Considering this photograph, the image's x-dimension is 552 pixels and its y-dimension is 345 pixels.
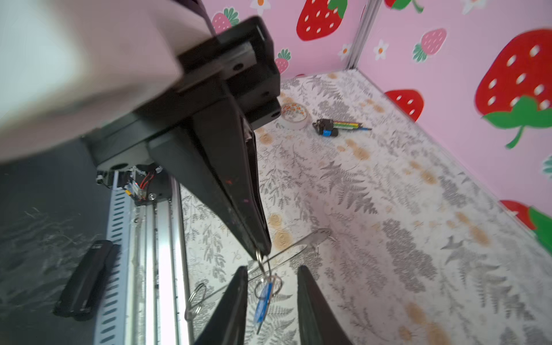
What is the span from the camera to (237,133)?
91 mm

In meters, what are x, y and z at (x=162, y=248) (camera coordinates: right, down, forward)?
(-0.208, 0.142, 0.362)

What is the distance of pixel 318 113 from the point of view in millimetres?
615

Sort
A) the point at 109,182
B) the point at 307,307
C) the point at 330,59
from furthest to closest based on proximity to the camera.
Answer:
the point at 330,59, the point at 109,182, the point at 307,307

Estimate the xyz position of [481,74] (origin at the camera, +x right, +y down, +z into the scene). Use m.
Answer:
(0.510, -0.212, 0.473)

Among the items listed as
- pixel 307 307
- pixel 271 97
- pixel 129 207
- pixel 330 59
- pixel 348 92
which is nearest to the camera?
pixel 307 307

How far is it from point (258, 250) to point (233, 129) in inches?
2.49

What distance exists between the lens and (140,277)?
0.333m

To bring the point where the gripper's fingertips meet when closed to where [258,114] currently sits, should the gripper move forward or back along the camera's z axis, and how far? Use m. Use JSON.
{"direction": "forward", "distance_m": 0.041}

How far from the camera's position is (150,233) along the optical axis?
375mm

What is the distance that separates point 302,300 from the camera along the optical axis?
0.080 m

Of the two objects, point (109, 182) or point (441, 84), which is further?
point (441, 84)

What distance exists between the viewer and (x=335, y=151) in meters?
0.529

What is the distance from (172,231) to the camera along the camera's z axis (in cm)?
38.3

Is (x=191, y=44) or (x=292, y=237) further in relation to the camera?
(x=292, y=237)

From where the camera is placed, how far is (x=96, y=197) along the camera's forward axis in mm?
409

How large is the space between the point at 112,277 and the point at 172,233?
0.105 meters

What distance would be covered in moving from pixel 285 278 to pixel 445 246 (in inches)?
13.42

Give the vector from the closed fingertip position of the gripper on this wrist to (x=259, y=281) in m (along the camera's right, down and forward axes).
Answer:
(-0.022, 0.139, 0.248)

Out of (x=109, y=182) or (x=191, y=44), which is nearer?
(x=191, y=44)

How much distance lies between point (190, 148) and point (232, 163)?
0.020 meters

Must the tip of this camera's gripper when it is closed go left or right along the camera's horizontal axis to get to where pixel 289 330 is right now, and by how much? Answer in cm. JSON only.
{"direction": "right", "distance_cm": 2.7}

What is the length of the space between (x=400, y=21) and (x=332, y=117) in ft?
1.195

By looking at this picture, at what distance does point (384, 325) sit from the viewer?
319 millimetres

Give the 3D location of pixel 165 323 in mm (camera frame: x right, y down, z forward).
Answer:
(-168, 228, 303)

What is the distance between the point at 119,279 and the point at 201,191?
366 mm

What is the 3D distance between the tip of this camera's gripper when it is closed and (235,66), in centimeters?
10.1
